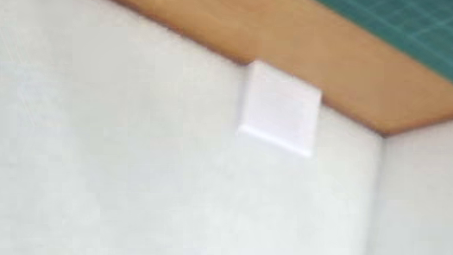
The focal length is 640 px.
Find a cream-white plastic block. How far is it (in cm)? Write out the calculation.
Position in the image: (279, 105)
Edge pixels: (268, 141), (293, 76)
Span in pixels = √((293 − 268)² + (141 − 76)²) = 70 px
Real span ≈ 6.1 cm
Depth = focal length × real span / span in pixels = 640 × 6.1 / 70 = 55.8 cm
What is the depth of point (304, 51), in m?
0.50
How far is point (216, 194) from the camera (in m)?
0.51
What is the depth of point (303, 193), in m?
0.56
